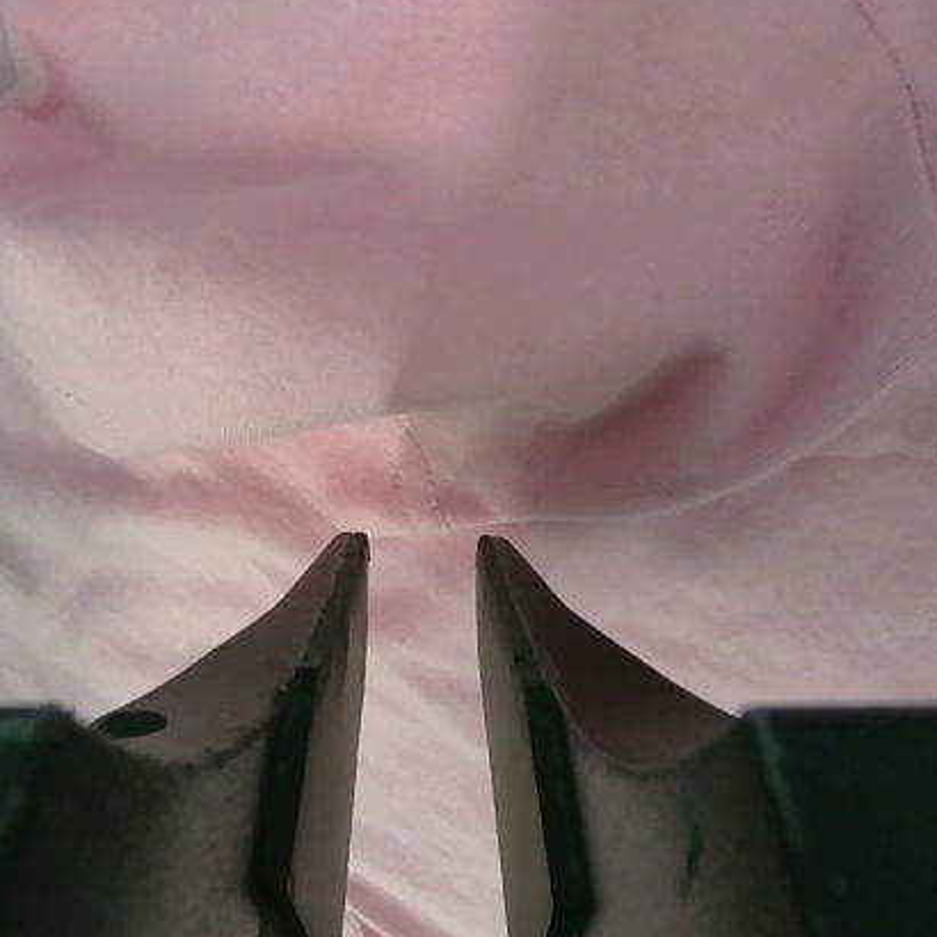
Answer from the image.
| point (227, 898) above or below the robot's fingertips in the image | below |
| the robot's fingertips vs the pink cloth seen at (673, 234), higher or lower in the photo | lower |
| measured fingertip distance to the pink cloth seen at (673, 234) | 0.064 metres |
